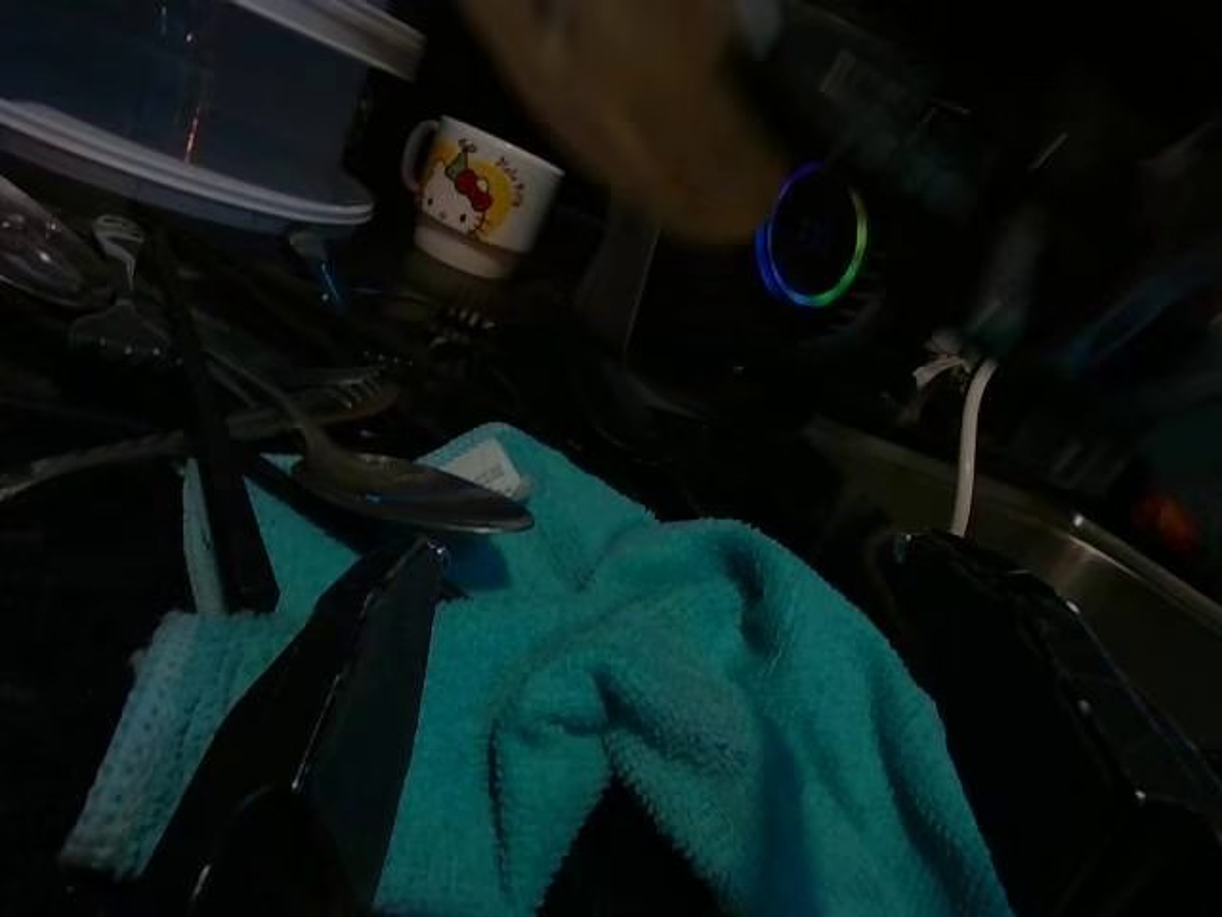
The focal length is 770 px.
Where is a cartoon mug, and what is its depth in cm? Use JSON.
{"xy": [485, 191], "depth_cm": 48.9}
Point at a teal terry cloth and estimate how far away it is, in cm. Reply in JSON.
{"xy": [676, 660], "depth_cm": 15.1}
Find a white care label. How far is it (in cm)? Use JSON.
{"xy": [485, 467], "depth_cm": 22.3}
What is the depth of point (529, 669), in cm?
14.5
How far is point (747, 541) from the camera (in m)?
0.187
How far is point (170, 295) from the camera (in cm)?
24.9
